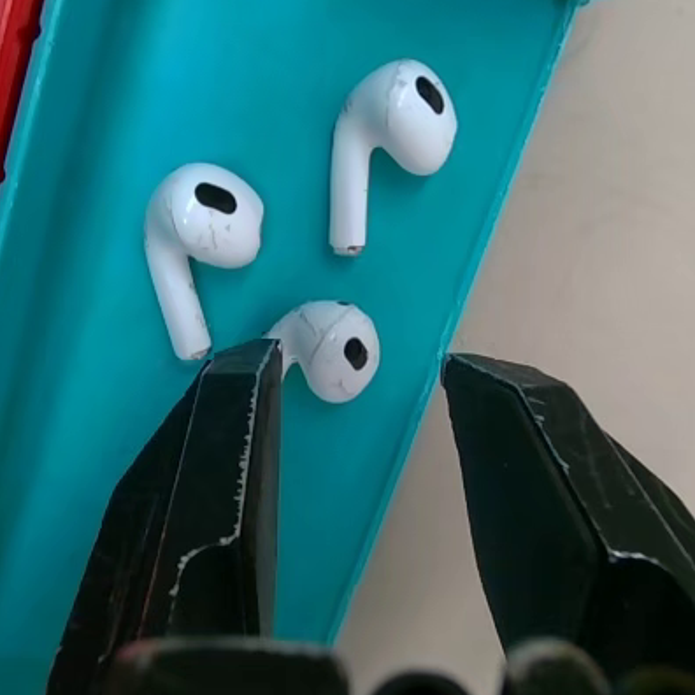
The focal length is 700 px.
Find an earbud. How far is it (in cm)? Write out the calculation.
Position in the image: (330, 346)
Endpoints: (295, 309), (370, 384)
Size in the image = √((370 − 295)² + (384 − 309)²) = 106 px
Real size ≈ 1.8 cm
Distance = focal length × real size / size in the image = 700 × 1.8 / 106 = 11.9 cm
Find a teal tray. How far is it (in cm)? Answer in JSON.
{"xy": [186, 69], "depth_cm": 10.6}
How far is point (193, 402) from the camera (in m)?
0.076
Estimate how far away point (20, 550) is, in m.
0.115
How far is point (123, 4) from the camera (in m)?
0.098
